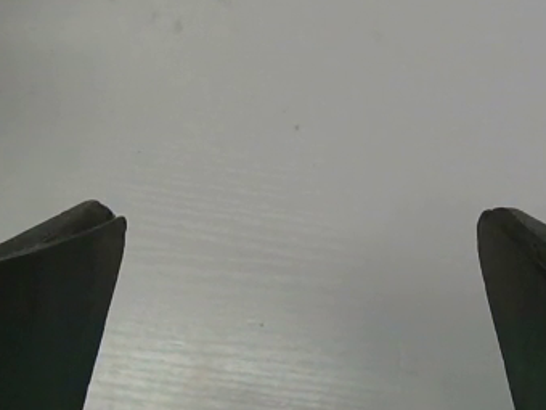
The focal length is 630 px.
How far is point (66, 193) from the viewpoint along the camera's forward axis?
0.312 m

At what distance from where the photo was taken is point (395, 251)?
28.7 centimetres

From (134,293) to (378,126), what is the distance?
141mm

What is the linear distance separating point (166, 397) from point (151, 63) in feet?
0.565

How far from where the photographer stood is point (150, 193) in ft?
1.013

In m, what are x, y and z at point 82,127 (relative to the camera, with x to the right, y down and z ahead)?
(-0.098, -0.040, 0.327)

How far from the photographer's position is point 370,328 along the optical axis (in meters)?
0.274

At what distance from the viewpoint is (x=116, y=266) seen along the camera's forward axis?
153 mm

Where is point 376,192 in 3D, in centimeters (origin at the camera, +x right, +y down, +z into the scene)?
(4.9, -0.6, 29.9)

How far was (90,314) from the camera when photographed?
135mm

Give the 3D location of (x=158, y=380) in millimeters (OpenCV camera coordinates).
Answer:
(-47, 72, 272)

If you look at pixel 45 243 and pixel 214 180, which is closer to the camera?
pixel 45 243

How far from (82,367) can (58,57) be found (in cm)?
25.7

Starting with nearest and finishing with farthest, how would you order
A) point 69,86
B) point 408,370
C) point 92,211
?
point 92,211
point 408,370
point 69,86

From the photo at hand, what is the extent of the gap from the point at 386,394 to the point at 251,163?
12.3cm

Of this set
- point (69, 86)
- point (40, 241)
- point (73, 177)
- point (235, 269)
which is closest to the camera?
point (40, 241)

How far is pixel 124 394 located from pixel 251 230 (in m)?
0.087

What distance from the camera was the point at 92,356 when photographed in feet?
0.455

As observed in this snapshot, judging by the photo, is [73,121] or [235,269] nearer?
[235,269]

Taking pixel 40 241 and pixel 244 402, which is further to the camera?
pixel 244 402

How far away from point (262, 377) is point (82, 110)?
0.543 ft

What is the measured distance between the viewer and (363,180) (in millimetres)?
302

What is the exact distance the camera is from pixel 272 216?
0.981ft
